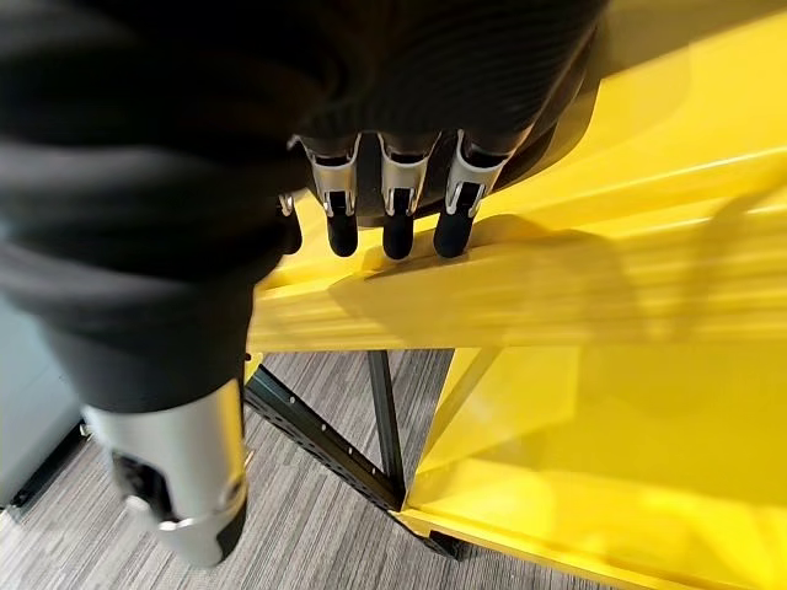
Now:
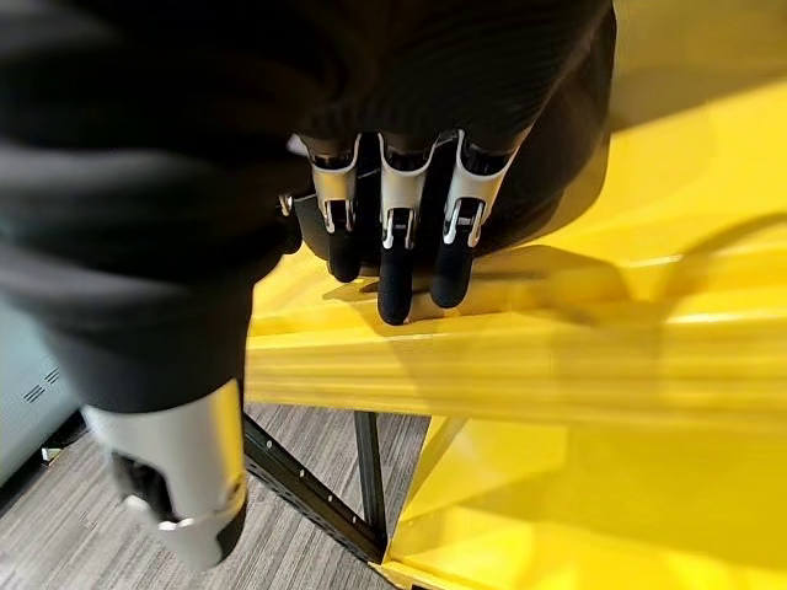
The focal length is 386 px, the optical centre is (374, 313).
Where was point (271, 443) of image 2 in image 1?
[294, 399]
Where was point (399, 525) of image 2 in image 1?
[416, 477]
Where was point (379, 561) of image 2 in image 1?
[398, 508]
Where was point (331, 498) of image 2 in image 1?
[351, 450]
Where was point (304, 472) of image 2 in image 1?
[325, 426]
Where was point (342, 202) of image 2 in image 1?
moved
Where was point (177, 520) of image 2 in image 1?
on the gripper
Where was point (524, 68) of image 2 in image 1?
on the gripper
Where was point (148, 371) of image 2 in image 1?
on the gripper
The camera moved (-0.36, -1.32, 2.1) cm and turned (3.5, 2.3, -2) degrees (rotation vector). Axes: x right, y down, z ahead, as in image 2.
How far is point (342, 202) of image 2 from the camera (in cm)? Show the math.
Match in image 1: it moved, so can't triangulate
Depth by eye ≈ 13.2 cm
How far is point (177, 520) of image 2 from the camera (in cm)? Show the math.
Match in image 1: it moves with the camera, so can't triangulate
Depth by eye ≈ 6.8 cm
